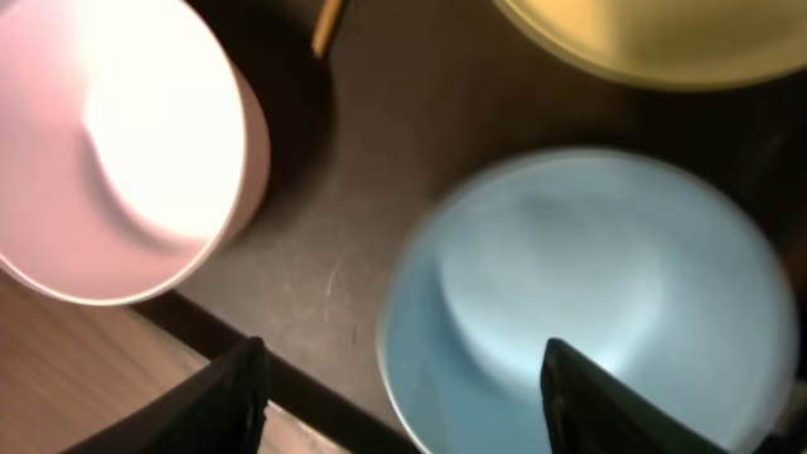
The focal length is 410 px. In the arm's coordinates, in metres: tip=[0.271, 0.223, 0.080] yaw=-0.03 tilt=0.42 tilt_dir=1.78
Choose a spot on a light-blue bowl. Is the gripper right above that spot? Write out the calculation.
Light-blue bowl: at (593, 290)
Going straight down, the gripper lands at: (415, 316)
Error right in the image ≈ 0.066 m
Error up in the image ≈ 0.010 m
Image right, in the arm's axes = (cos(yaw), sin(yaw)) = (cos(-0.03), sin(-0.03)) = (1.000, -0.030)
Image up, in the arm's axes = (-sin(yaw), cos(yaw)) = (0.030, 1.000)
Move = error right × image right + error up × image up = 0.066 × (1.000, -0.030) + 0.010 × (0.030, 1.000) = (0.066, 0.008) m
Target = tip + move = (0.271, 0.223) + (0.066, 0.008) = (0.337, 0.231) m
Distance to move = √(0.066² + 0.008²) = 0.066 m
Lined up (within 0.02 m)? 0.066 ≥ 0.02, so no
